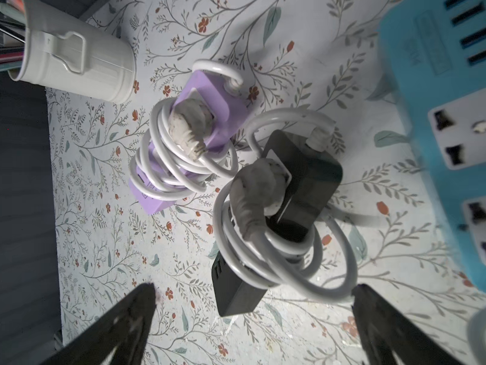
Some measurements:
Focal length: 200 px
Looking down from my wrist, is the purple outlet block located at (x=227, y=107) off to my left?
Yes.
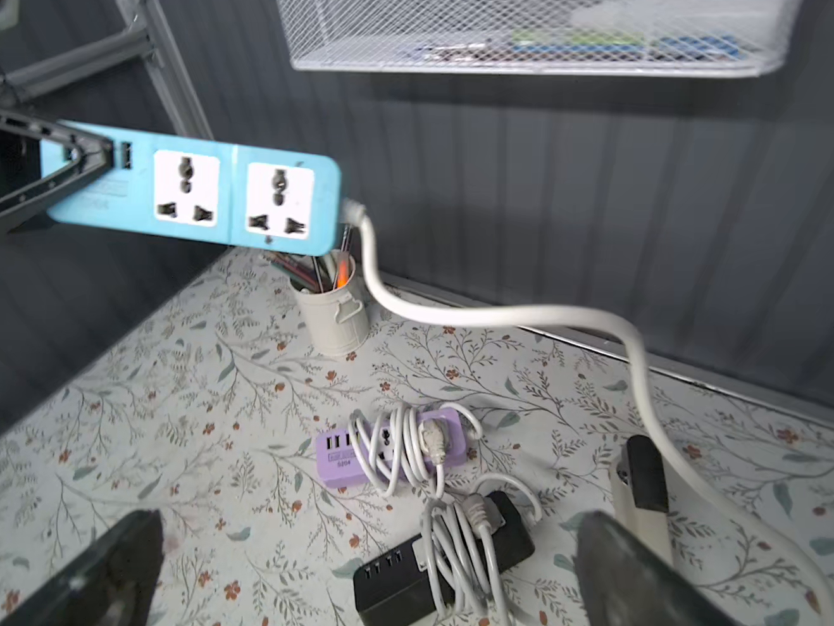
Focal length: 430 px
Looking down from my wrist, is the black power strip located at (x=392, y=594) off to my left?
No.
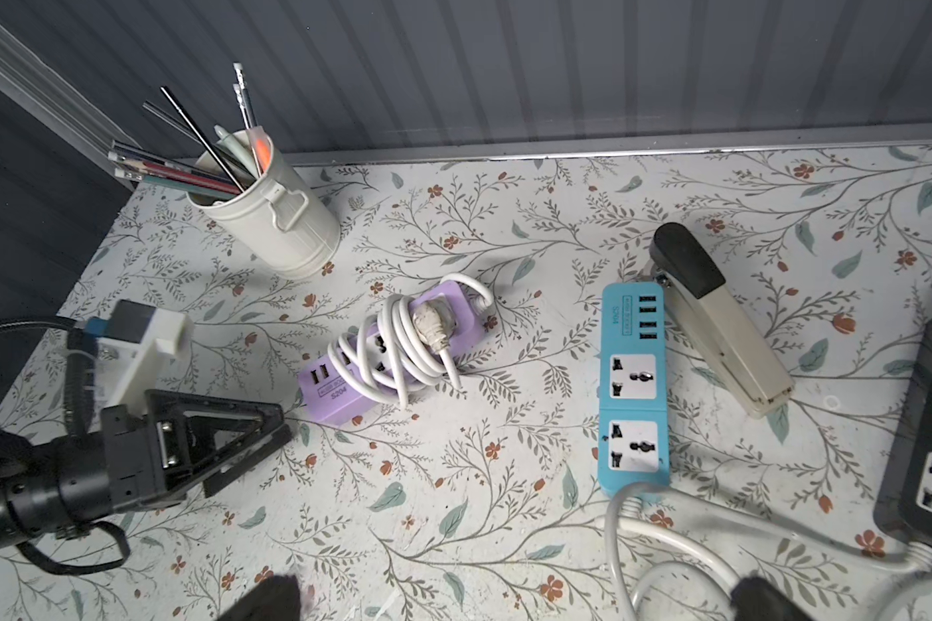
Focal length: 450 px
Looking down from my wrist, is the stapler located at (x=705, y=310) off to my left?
No.
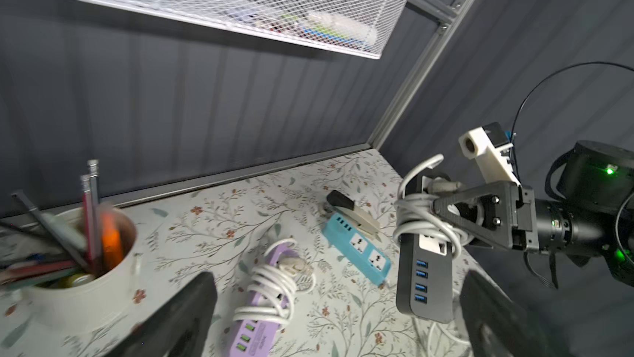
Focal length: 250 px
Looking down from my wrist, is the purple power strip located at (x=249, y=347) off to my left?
Yes.
